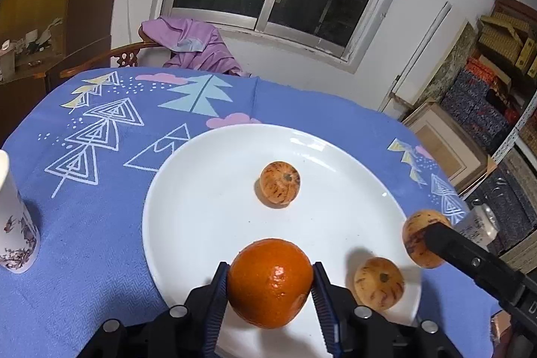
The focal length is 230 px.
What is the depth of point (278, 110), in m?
0.34
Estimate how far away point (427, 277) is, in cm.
23.8
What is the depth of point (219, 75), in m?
0.38
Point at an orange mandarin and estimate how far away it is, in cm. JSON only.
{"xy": [270, 282], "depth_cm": 9.5}
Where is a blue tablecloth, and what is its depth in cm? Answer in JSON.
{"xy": [86, 265], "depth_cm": 13.4}
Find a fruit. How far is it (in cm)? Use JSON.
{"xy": [420, 238], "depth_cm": 12.8}
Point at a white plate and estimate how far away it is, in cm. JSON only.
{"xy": [206, 205], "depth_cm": 19.4}
